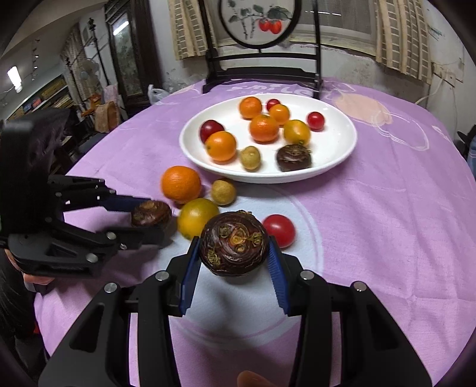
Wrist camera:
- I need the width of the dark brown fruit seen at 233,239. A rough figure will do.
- 4 cm
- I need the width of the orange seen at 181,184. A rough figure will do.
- 4 cm
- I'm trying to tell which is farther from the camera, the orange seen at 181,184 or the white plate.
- the white plate
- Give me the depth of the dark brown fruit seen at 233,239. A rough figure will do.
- 11 cm
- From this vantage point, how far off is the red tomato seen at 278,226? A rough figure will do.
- 14 cm
